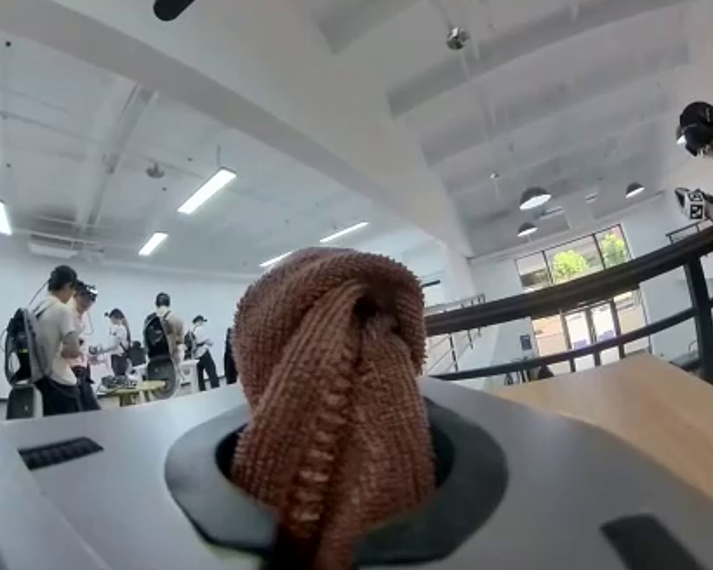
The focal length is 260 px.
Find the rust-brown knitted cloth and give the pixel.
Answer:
(334, 381)

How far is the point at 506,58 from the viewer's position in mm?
2296

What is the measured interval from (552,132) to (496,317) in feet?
16.429

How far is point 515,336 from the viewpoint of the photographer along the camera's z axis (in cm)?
734.3

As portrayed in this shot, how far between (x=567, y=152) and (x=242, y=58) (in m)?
6.096

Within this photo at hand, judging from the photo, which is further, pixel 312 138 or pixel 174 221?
pixel 174 221

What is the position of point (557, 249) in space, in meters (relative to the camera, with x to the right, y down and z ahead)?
(5.222, -0.748, 5.941)

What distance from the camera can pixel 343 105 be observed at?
2041mm

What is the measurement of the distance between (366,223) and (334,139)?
14.972 feet

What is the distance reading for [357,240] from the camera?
6.882 metres

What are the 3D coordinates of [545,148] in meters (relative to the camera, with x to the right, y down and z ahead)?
(3.768, -2.518, 4.129)

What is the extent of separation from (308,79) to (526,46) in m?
2.867

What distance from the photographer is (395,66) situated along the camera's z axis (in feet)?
8.180

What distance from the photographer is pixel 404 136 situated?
3558mm

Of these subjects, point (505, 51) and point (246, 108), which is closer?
point (246, 108)

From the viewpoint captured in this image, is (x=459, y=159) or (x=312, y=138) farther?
(x=459, y=159)

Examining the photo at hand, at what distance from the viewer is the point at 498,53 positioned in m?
2.289

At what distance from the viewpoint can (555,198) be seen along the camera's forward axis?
551.3cm
